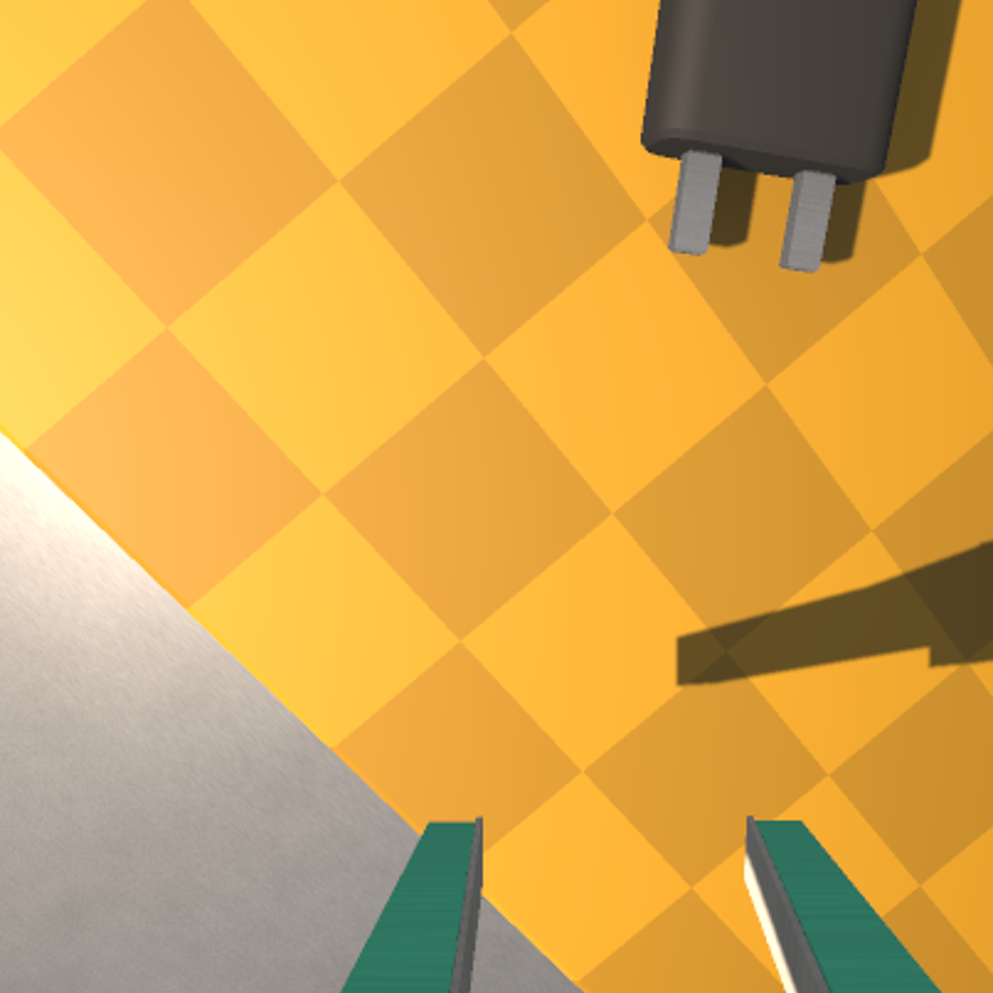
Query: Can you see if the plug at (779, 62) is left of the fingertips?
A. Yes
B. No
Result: B.
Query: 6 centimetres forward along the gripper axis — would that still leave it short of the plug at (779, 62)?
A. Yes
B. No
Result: B.
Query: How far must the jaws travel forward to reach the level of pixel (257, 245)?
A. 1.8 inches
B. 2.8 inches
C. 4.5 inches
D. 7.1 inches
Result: A.
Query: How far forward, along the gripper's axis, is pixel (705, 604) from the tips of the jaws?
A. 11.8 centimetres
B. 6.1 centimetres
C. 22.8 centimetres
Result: B.
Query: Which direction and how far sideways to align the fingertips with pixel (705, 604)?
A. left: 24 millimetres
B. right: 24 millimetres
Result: B.
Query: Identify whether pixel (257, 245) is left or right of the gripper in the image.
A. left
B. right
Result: A.
